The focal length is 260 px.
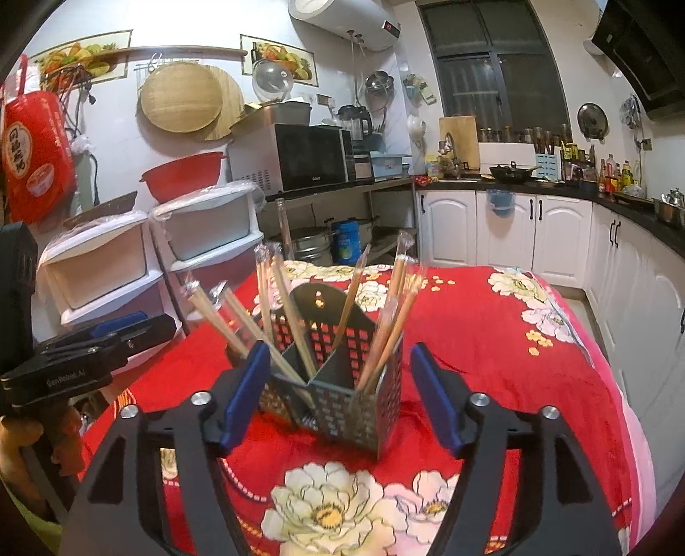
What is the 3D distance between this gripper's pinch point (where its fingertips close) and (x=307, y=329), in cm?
16.6

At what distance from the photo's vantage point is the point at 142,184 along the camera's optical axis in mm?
736

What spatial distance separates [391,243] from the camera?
1490mm

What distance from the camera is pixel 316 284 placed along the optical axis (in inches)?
10.32

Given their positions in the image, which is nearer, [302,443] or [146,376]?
[302,443]

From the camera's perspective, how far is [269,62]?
1.001m

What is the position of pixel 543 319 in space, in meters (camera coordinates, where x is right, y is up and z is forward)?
(0.359, -0.067, 0.359)

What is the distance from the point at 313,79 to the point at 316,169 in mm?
908

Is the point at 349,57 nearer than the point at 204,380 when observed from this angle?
No

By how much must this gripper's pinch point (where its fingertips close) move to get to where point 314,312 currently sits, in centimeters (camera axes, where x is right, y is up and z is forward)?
(-2.8, 0.4, 14.8)

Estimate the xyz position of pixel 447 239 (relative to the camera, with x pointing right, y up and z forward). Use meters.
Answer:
(0.741, 0.293, 1.702)

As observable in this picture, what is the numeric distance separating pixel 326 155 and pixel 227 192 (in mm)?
505

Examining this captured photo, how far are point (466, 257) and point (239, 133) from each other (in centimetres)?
156.6

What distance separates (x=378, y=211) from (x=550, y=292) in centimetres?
159.0

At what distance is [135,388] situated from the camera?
1.124ft

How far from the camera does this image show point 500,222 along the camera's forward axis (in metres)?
1.419

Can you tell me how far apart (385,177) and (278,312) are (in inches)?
55.33

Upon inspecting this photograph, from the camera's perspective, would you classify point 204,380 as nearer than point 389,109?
Yes

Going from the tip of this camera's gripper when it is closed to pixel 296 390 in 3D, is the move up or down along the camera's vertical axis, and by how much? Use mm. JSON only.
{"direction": "down", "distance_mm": 69}

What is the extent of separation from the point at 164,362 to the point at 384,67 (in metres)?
2.326

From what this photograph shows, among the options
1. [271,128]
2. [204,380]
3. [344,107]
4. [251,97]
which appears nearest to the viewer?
[204,380]

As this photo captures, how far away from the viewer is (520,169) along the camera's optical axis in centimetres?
132.1

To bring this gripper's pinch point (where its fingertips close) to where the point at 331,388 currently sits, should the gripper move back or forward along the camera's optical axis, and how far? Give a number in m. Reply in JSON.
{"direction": "forward", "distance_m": 0.074}

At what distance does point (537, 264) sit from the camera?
135.7cm

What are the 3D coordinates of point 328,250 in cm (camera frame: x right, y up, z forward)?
(-4.6, 12.4, 104.3)

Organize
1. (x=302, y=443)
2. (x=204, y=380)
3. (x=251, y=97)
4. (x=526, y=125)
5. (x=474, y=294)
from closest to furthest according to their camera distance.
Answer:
(x=302, y=443) < (x=204, y=380) < (x=474, y=294) < (x=251, y=97) < (x=526, y=125)

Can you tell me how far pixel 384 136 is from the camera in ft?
6.090
